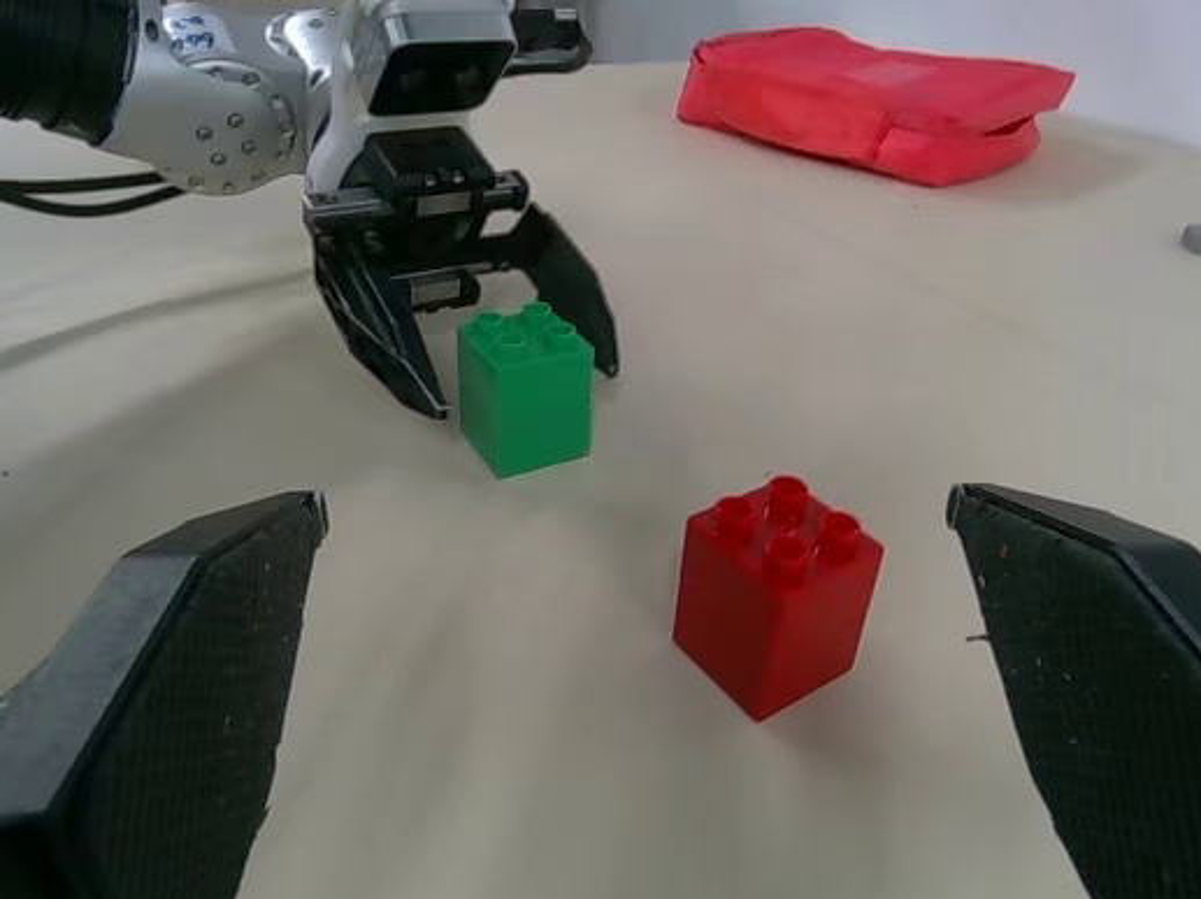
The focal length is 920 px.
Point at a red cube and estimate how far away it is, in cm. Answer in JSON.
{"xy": [781, 572], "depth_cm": 18.7}
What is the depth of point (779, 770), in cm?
19.3
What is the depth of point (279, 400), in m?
0.31
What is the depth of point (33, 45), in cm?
27.9
